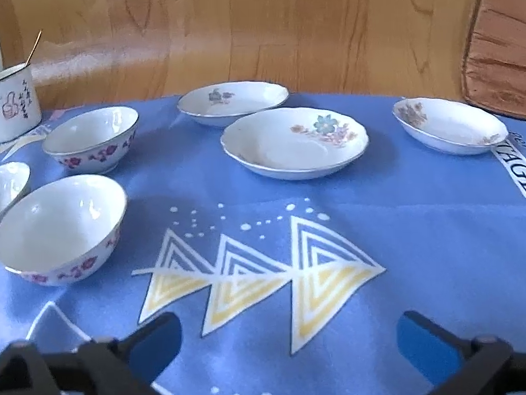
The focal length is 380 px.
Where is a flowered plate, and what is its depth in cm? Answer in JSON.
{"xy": [284, 144], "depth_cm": 32.5}
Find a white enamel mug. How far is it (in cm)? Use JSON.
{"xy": [6, 95], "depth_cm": 35.5}
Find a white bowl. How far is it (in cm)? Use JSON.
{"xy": [57, 235], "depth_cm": 21.7}
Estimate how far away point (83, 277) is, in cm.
19.2
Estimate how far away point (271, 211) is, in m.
0.258
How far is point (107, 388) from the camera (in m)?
0.069
